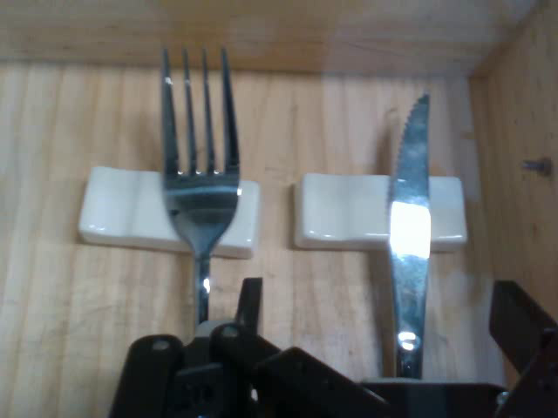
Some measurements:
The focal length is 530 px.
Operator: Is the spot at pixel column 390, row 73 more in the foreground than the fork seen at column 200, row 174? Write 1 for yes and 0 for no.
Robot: 0
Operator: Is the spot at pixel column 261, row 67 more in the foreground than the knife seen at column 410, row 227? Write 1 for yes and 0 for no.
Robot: 0
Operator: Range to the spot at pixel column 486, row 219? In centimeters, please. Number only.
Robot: 25.0
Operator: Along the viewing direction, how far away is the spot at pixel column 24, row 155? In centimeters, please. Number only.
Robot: 24.7
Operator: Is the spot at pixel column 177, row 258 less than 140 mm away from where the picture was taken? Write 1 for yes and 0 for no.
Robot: 0
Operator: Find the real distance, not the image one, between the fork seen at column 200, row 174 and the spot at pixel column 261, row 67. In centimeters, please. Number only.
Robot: 7.3
